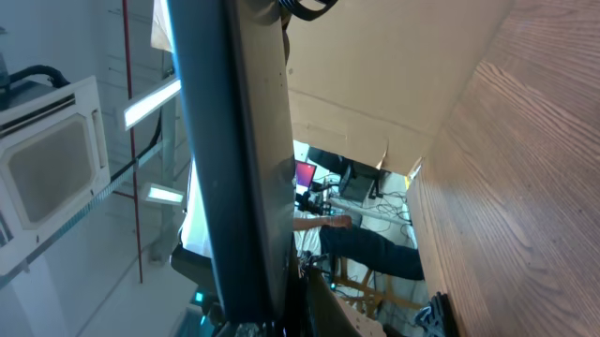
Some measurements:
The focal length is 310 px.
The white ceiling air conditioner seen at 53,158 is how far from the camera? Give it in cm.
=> Depth: 235.8cm.
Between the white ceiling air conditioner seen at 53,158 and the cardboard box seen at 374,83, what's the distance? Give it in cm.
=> About 261.6cm, straight-line.
